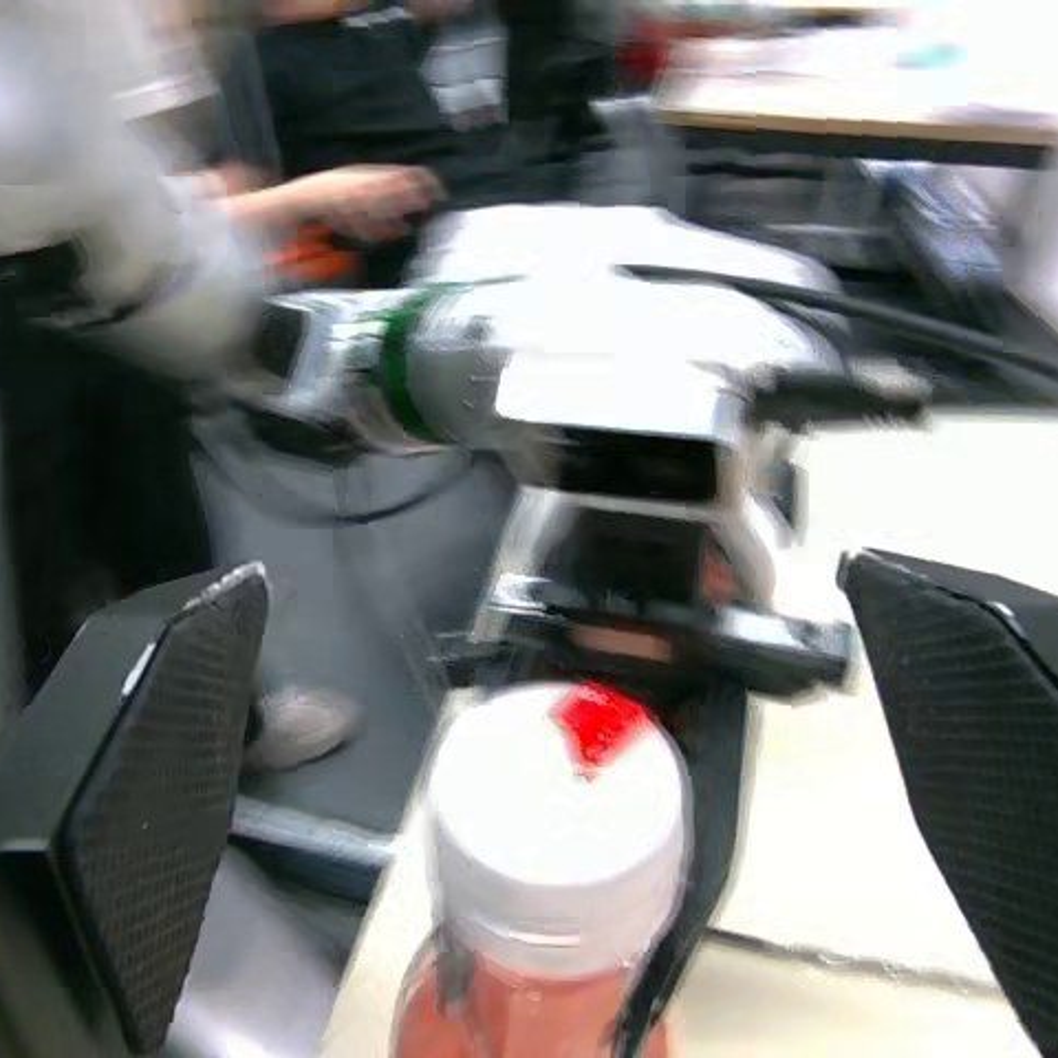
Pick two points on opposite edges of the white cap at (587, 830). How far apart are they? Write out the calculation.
Real size ~ 3.3 cm
Edge pixels: (435, 830), (686, 830)
Apparent size = 686 - 435 = 251 px
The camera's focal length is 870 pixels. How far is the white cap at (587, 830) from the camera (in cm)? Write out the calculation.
Depth = focal length * real size / apparent size = 870 * 3.3 / 251 = 11.4 cm
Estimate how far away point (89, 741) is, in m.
0.063
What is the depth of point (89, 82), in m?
0.238
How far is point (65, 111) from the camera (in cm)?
23.3
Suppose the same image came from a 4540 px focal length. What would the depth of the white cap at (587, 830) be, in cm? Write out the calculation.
Depth = focal length * real size / apparent size = 4540 * 3.3 / 251 = 59.7 cm
